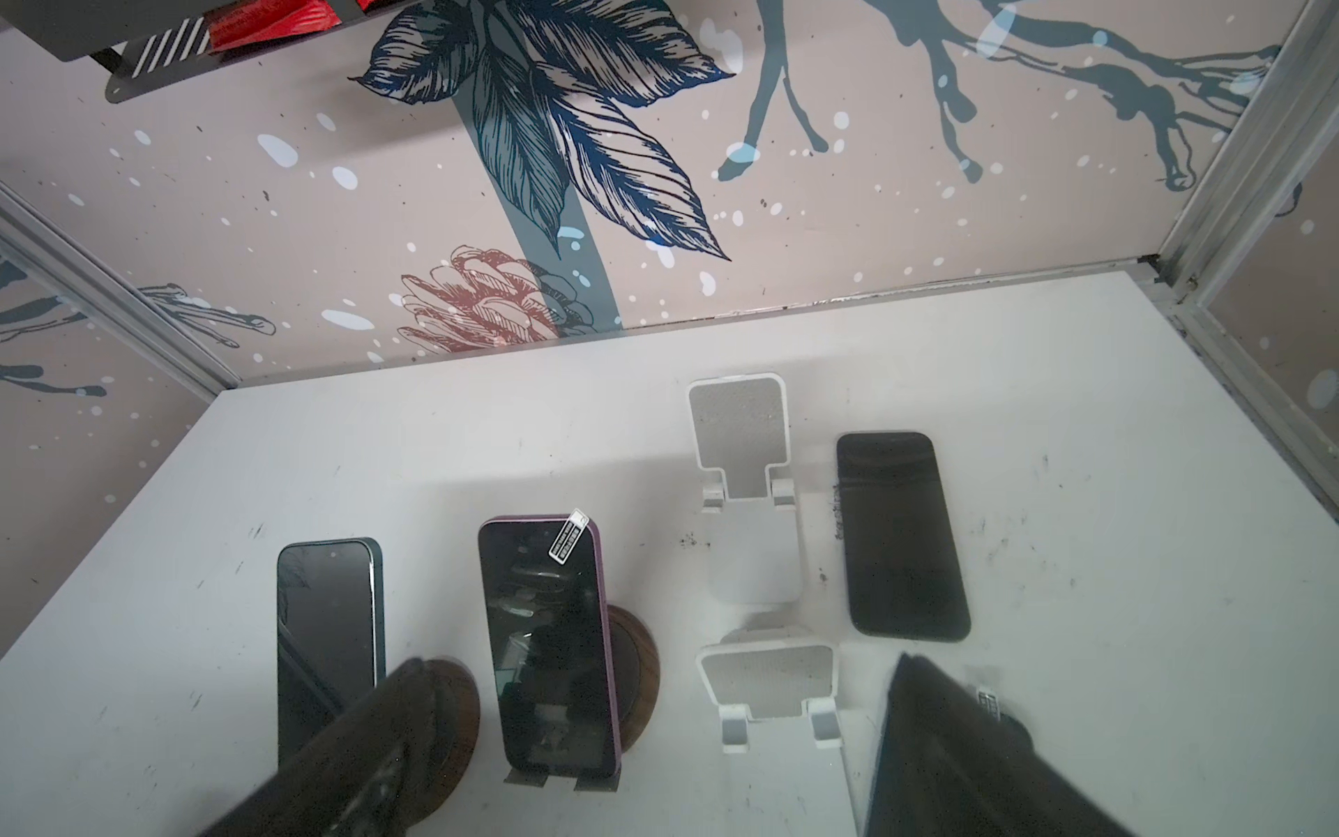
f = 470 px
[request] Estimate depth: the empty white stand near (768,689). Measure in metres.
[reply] about 0.24 metres
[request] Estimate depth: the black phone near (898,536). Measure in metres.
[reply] about 0.34 metres
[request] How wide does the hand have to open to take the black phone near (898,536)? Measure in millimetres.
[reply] about 74 millimetres
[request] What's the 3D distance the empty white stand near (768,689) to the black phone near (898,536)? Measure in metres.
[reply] about 0.16 metres
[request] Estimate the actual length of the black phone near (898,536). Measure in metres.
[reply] about 0.15 metres
